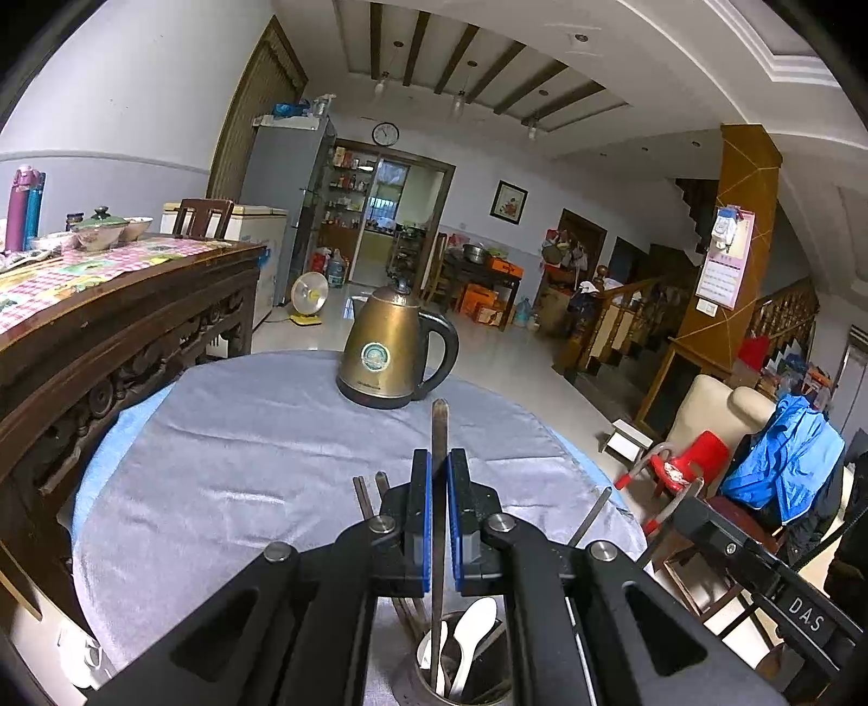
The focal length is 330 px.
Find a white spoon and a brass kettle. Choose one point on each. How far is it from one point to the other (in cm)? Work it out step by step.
White spoon: at (480, 616), depth ~ 17.5 cm
Brass kettle: at (381, 371), depth ~ 59.1 cm
Gap across the image ~ 20.5 cm
Depth gap = 59.1 - 17.5 = 41.6 cm
Distance = sqrt(gap across the image**2 + depth gap**2) = sqrt(20.5**2 + 41.6**2) = 46.4 cm
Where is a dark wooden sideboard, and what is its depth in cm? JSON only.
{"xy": [170, 300], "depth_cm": 44.2}
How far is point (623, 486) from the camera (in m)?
1.582
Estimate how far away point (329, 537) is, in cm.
32.9
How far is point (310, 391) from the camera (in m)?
0.604
